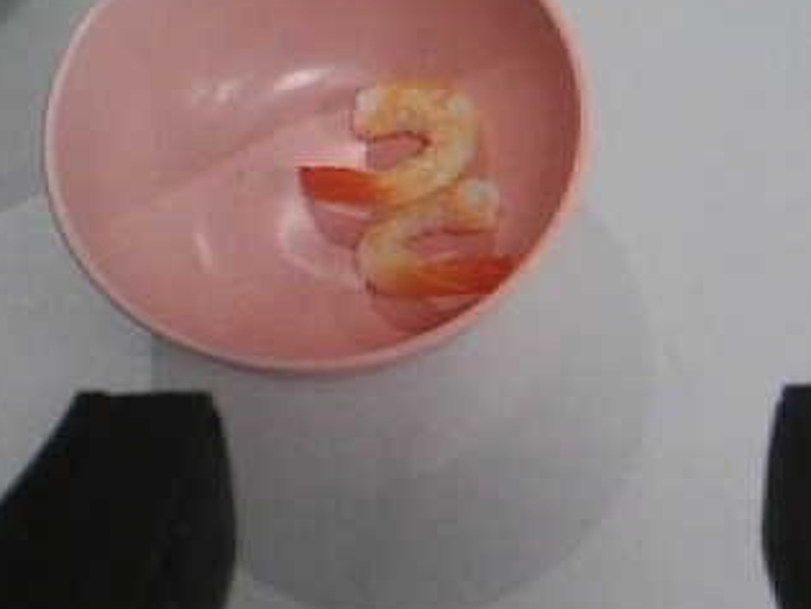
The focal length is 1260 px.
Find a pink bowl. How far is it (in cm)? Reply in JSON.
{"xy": [213, 70], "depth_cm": 36.0}
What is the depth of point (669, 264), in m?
0.360
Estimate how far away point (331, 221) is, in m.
0.357
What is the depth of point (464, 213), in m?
0.346
